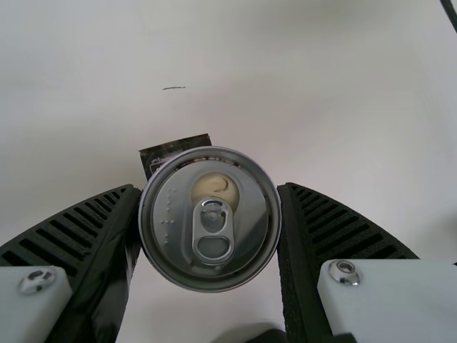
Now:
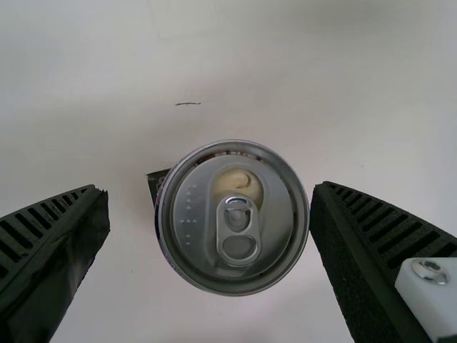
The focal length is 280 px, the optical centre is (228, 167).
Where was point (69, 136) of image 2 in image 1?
[69, 120]
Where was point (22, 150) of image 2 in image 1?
[27, 133]
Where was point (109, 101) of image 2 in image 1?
[103, 89]
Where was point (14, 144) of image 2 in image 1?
[20, 128]
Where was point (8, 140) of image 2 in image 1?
[15, 125]
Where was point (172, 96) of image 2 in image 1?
[159, 82]
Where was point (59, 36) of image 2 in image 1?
[57, 34]
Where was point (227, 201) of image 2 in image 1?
moved
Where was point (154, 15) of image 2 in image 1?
[141, 13]
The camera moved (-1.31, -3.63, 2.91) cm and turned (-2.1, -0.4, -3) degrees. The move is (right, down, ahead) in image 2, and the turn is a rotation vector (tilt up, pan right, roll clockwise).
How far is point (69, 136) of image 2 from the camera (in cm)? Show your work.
Match in image 1: (69, 120)
Lens distortion: small
Corrected for the turn = (69, 120) rotated by (2.1, 0.4, 3) degrees = (73, 101)
Shift in y = 101 − 136 = -35 px
Pixels from centre = 101 − 167 = -66 px
Depth = (focal length × move down − pixels from centre × move ahead) ÷ shift = (280 × (-3.63) − (-66) × 2.91) ÷ (-35) = (-1016.4 − (-192.06)) ÷ (-35) = -824.34 ÷ (-35) = 23.6 cm
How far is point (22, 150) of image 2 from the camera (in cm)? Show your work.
Match in image 1: (27, 133)
Lens distortion: small
Corrected for the turn = (27, 133) rotated by (2.1, 0.4, 3) degrees = (31, 112)
Shift in y = 112 − 150 = -38 px
Pixels from centre = 112 − 167 = -55 px
Depth = (focal length × move down − pixels from centre × move ahead) ÷ shift = (280 × (-3.63) − (-55) × 2.91) ÷ (-38) = (-1016.4 − (-160.05)) ÷ (-38) = -856.35 ÷ (-38) = 22.5 cm
